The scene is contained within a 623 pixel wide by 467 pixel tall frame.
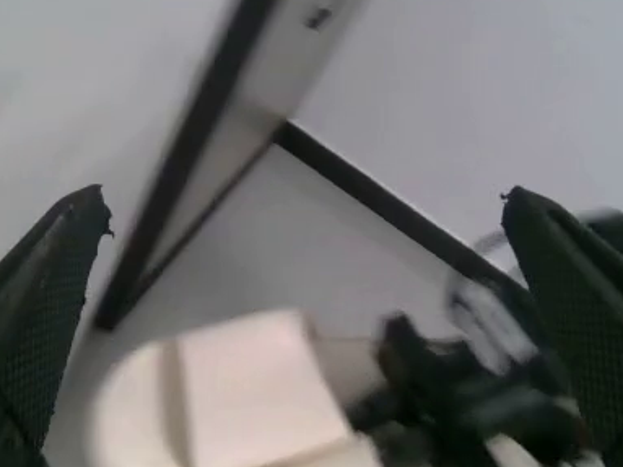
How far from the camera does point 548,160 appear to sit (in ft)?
4.56

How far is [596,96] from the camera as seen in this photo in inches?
49.57

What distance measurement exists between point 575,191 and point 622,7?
49.0cm

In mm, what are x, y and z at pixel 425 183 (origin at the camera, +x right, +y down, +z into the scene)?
(282, -129, 1370)

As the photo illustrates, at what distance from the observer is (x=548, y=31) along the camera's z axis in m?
1.17

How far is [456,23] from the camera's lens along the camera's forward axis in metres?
1.20

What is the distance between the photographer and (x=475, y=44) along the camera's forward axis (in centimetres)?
123.7

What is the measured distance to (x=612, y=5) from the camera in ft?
3.74

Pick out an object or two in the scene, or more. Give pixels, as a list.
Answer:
- white cabinet (72, 54)
- pale slippers (218, 412)

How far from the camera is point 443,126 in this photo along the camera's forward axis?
52.54 inches

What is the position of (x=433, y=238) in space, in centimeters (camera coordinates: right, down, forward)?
(28.7, 1.0, 130.6)

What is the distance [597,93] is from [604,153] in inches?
6.04

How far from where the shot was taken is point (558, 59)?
120.4cm
